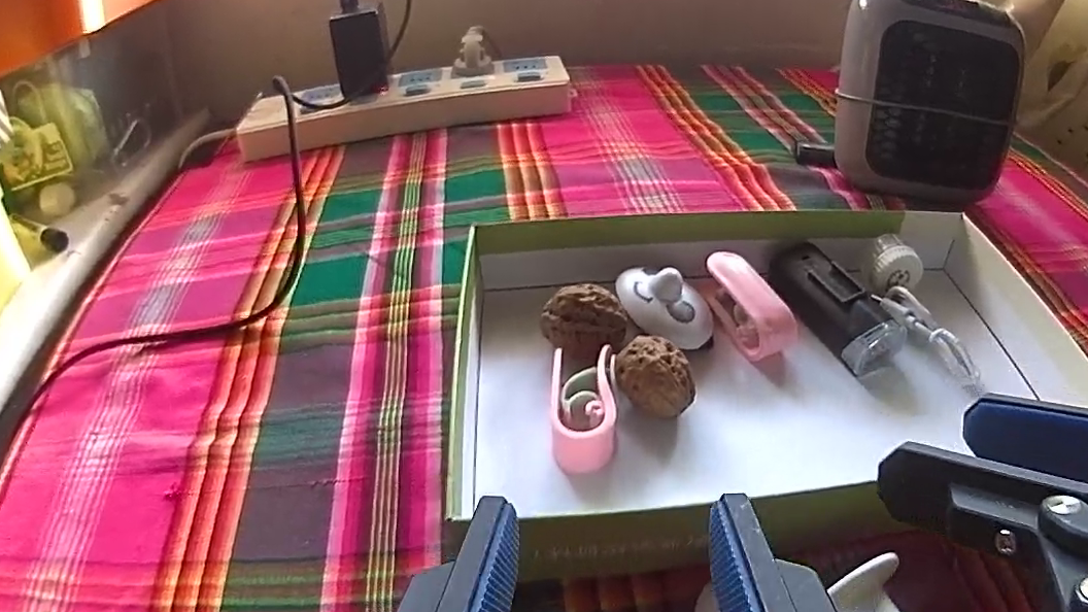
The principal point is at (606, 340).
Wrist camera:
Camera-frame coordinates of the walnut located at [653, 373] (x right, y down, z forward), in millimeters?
[14, 7, 209]

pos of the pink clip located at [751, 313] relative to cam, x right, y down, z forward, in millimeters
[54, -15, 239]

